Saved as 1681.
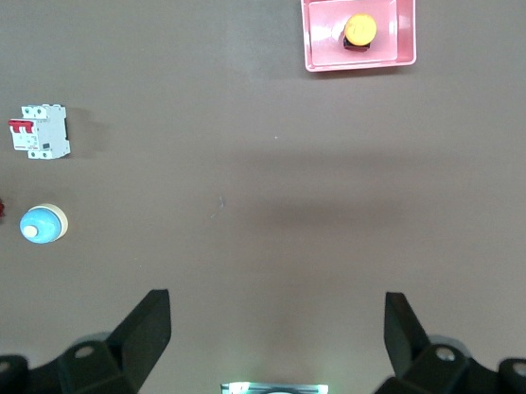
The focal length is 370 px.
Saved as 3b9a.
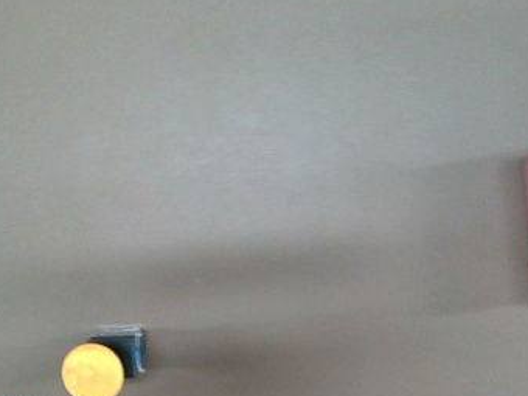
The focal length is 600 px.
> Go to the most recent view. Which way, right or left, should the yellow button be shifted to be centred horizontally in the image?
Right
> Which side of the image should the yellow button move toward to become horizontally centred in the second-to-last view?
Left
